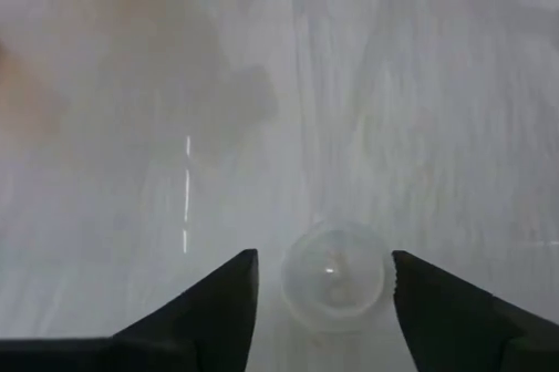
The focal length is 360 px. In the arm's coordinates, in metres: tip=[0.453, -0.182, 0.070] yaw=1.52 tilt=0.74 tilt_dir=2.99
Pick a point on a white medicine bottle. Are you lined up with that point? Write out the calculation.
White medicine bottle: pixel (334, 279)
Where the gripper would land, going straight down: (301, 296)
Error right in the picture ≈ 0.018 m
Error up in the picture ≈ 0.009 m
Picture right, in the arm's axes = (cos(yaw), sin(yaw)) = (cos(1.52), sin(1.52)) = (0.051, 0.999)
Picture up, in the arm's axes = (-sin(yaw), cos(yaw)) = (-0.999, 0.051)
Move = error right × picture right + error up × picture up = 0.018 × (0.051, 0.999) + 0.009 × (-0.999, 0.051) = (-0.008, 0.018) m
Target = tip + move = (0.453, -0.182) + (-0.008, 0.018) = (0.445, -0.164) m
Distance to move = √((-0.008)² + 0.018²) = 0.01970 m
Lined up (within 0.02 m)? 0.01970 < 0.02, so yes
